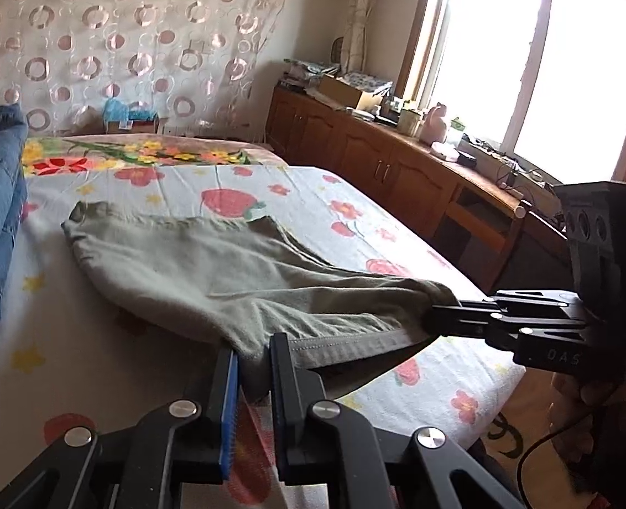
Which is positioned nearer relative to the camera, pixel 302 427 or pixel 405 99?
pixel 302 427

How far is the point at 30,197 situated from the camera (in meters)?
0.271

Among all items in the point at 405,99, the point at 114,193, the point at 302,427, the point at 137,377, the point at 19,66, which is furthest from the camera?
the point at 405,99

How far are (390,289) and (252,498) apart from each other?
135mm

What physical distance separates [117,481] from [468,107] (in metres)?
1.952

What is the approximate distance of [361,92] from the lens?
1.631 m

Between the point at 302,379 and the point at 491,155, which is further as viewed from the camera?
the point at 491,155

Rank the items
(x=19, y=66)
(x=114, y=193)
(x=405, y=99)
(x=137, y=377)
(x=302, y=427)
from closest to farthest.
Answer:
(x=302, y=427), (x=137, y=377), (x=114, y=193), (x=19, y=66), (x=405, y=99)

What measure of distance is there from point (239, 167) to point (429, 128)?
1.341 metres

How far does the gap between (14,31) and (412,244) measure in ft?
6.459

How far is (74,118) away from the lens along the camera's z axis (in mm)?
1400

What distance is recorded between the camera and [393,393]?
0.230 meters

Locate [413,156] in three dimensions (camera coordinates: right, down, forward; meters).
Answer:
(0.436, -0.406, 1.366)

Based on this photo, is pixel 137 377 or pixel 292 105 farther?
pixel 292 105

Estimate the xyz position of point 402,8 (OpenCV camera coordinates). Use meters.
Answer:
(0.596, -1.425, 1.580)

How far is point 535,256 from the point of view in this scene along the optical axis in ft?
2.208

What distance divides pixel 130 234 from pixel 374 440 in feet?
0.781

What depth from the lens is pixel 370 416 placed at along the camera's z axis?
207 millimetres

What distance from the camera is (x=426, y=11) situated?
1477 mm

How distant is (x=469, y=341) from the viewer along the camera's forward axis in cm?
31.1

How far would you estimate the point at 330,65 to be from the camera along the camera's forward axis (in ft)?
6.271

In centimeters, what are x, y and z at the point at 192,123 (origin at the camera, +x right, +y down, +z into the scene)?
(-69.2, -78.9, 183.4)

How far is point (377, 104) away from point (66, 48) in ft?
5.548
